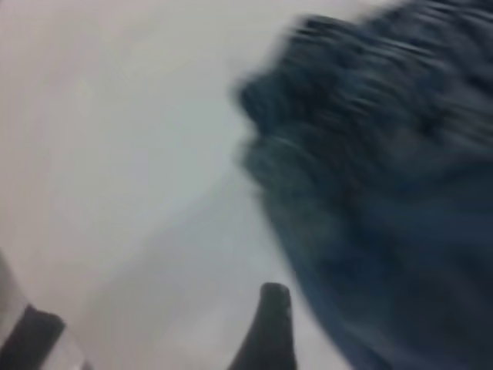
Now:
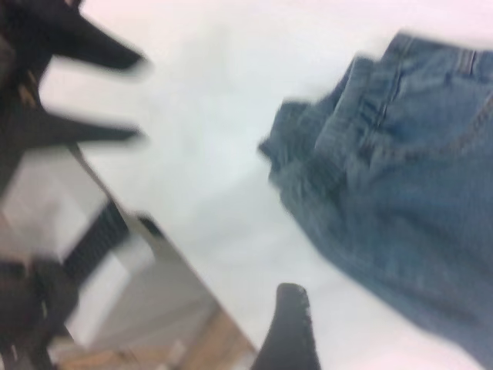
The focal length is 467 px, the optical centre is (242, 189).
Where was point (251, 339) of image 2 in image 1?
out of view
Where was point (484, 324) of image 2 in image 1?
out of view
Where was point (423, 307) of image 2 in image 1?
out of view
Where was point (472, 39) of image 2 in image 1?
out of view
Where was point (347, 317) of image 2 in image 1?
out of view
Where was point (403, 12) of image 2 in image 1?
out of view
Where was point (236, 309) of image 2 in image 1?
out of view
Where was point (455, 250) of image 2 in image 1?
out of view
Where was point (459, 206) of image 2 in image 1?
out of view
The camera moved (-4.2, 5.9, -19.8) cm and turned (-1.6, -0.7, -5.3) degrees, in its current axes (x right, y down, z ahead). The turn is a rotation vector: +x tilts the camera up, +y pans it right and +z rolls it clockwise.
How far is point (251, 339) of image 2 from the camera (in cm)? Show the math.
Same point in image 1: out of view, so can't triangulate
Depth ≈ 48.9 cm
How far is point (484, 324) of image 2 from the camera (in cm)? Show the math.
Same point in image 1: out of view, so can't triangulate
Depth ≈ 33.6 cm
